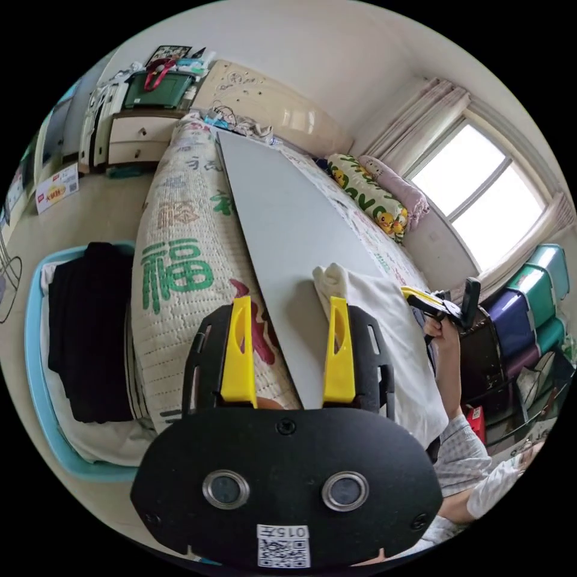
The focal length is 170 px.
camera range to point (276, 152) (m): 1.050
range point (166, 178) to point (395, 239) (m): 2.170
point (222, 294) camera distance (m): 0.234
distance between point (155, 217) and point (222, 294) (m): 0.237
